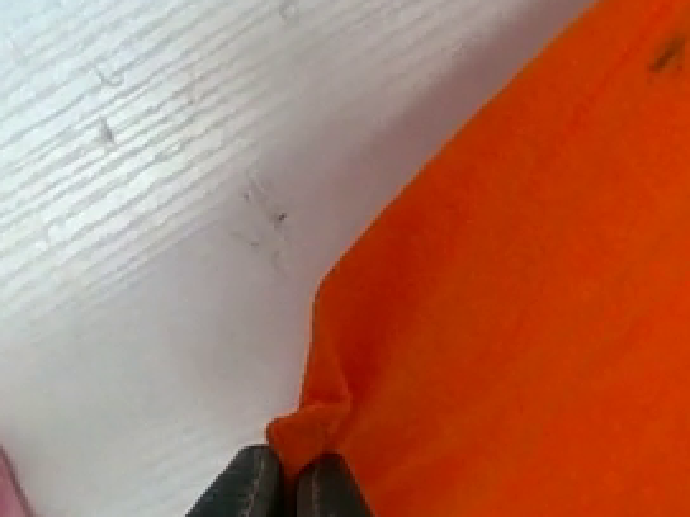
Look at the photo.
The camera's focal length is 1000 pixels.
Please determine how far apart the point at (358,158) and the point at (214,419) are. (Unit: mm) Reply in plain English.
Best guess: 74 mm.

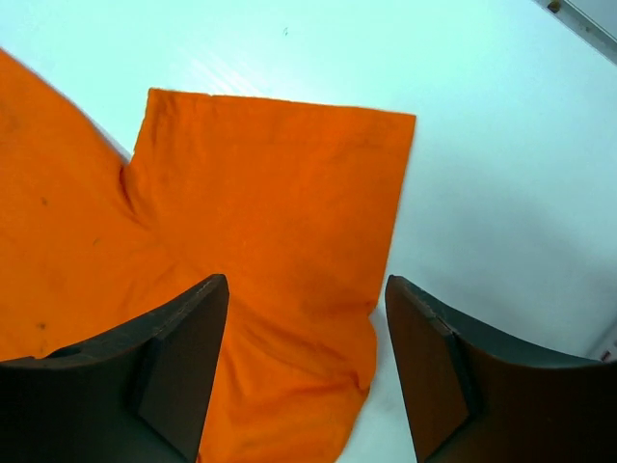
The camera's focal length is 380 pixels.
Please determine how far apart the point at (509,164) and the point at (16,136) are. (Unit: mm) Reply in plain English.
Best guess: 312 mm.

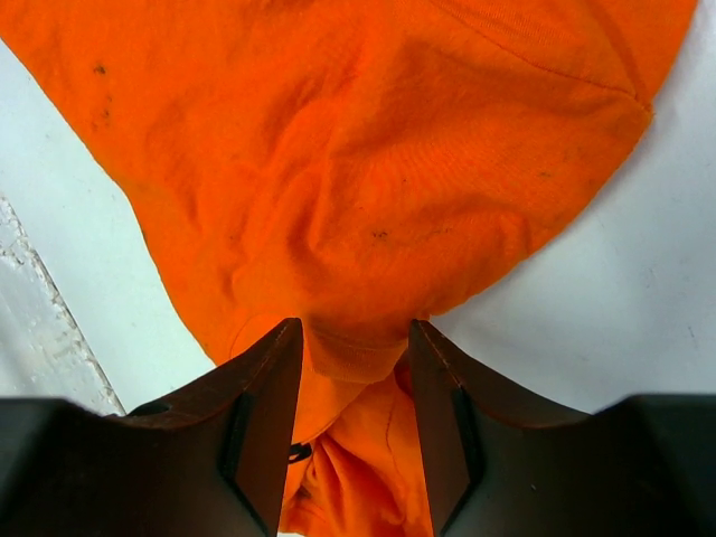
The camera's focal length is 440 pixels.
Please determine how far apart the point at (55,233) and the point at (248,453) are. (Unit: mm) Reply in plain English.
Best guess: 331 mm.

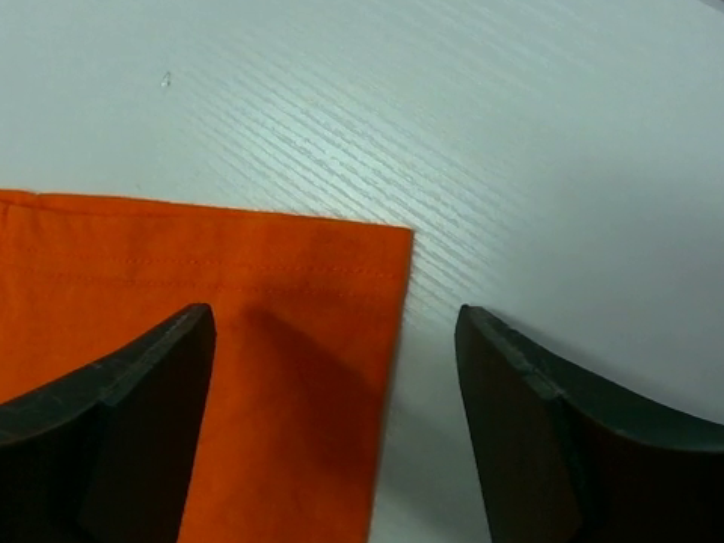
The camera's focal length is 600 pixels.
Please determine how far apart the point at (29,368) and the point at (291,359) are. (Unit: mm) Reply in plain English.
Best guess: 88 mm.

